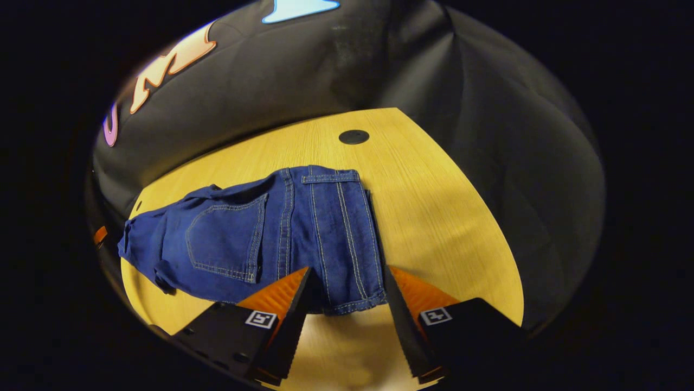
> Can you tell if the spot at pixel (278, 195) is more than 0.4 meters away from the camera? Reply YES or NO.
NO
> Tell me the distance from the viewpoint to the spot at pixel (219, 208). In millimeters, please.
186 millimeters
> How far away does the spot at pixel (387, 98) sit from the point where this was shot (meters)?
0.383 meters
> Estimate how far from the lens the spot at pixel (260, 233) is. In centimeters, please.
16.2 centimeters
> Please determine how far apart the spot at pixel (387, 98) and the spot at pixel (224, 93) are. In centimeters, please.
41.6 centimeters
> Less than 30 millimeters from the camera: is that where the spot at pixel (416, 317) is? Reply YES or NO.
NO
